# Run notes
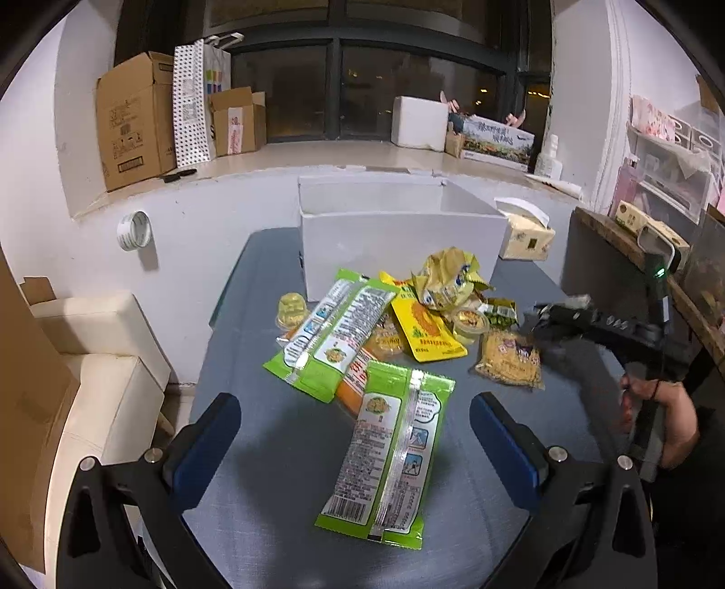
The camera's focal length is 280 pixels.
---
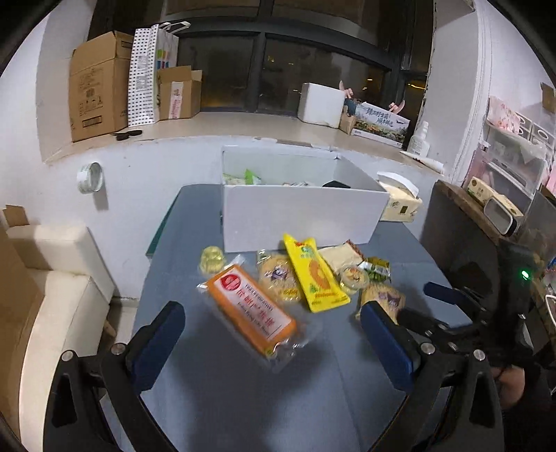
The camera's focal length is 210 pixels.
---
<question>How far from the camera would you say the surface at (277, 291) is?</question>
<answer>Approximately 27.5 cm.</answer>
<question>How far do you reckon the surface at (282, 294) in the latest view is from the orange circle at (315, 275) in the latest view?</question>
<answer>Approximately 5.1 cm.</answer>
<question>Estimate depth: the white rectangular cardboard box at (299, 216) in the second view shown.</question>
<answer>Approximately 31.9 cm.</answer>
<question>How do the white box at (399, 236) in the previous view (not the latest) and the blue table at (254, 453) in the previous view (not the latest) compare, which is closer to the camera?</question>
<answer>The blue table.</answer>
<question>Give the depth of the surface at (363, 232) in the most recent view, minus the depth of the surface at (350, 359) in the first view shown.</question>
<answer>12.9 cm.</answer>
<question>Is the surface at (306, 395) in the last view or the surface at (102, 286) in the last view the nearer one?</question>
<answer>The surface at (306, 395) in the last view.</answer>
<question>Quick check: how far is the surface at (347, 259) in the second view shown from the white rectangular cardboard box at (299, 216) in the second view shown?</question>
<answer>Approximately 11.0 cm.</answer>
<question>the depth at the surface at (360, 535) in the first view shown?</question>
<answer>Approximately 15.5 cm.</answer>
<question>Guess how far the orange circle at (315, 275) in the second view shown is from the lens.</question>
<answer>Approximately 28.5 cm.</answer>
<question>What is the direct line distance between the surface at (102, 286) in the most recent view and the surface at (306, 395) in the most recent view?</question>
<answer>Approximately 80.5 cm.</answer>
